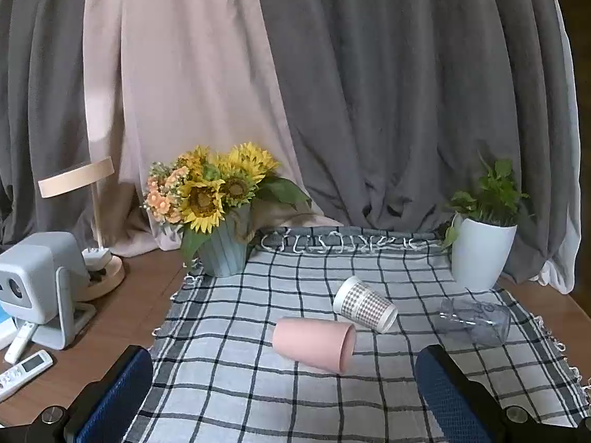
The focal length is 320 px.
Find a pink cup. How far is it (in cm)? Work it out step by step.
Location: (320, 343)
Edge pixels: (307, 364), (319, 319)
Span in the image = √((319 - 307)² + (364 - 319)²) = 47 px
True span ≈ 6.6 cm
Distance = focal length · true span / span in the image = 320 · 6.6 / 47 = 44.9 cm
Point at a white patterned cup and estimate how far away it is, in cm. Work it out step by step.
Location: (358, 301)
Edge pixels: (338, 289), (392, 325)
Span in the image = √((392 - 338)² + (325 - 289)²) = 65 px
True span ≈ 10.6 cm
Distance = focal length · true span / span in the image = 320 · 10.6 / 65 = 52.2 cm
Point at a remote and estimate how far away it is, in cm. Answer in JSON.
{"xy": [31, 364], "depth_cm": 40.8}
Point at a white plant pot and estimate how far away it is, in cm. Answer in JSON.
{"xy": [483, 247], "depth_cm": 53.3}
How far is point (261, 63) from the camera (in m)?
0.622
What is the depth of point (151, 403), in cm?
38.4
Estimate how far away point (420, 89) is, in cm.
53.5
